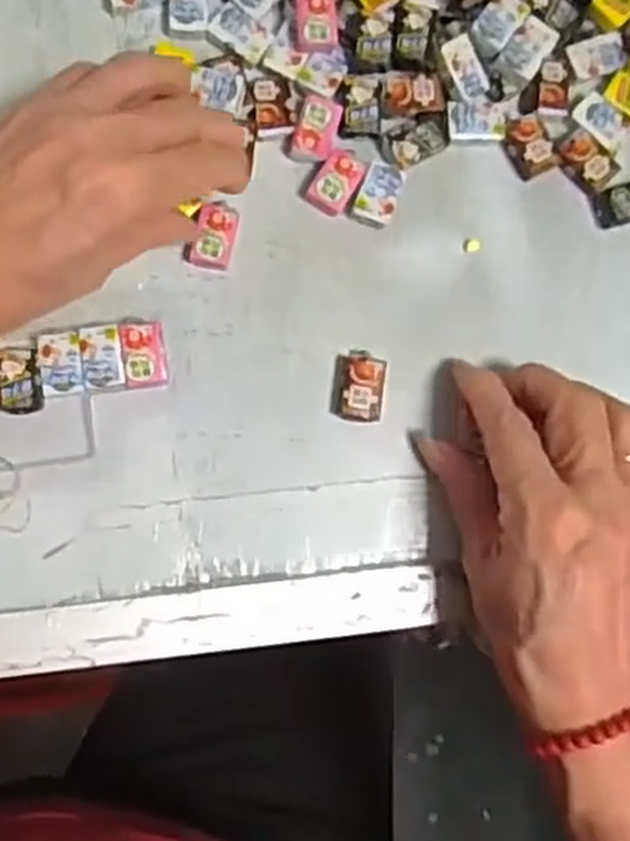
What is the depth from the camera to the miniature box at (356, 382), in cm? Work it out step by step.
Opposite edges: (360, 350), (360, 423)
Actual size parallel to the image plane ≈ 3.0 cm
Size in pixels = 423 - 350 = 73 px
Focal length ≈ 880 px
Distance from the camera = focal length * actual size / size in pixels = 880 * 3.0 / 73 = 36.2 cm
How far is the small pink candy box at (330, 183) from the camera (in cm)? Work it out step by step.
Opposite edges: (351, 151), (318, 210)
Actual size parallel to the image plane ≈ 2.8 cm
Size in pixels = sqrt((351 - 318)^2 + (210 - 151)^2) = 68 px
Distance from the camera = focal length * actual size / size in pixels = 880 * 2.8 / 68 = 36.2 cm
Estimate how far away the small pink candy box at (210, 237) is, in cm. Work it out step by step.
Opposite edges: (225, 201), (202, 270)
Actual size parallel to the image plane ≈ 3.0 cm
Size in pixels = sqrt((225 - 202)^2 + (270 - 201)^2) = 73 px
Distance from the camera = focal length * actual size / size in pixels = 880 * 3.0 / 73 = 36.2 cm
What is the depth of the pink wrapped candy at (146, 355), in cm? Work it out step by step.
Opposite edges: (140, 320), (148, 388)
Actual size parallel to the image plane ≈ 2.8 cm
Size in pixels = sqrt((148 - 140)^2 + (388 - 320)^2) = 68 px
Distance from the camera = focal length * actual size / size in pixels = 880 * 2.8 / 68 = 36.2 cm
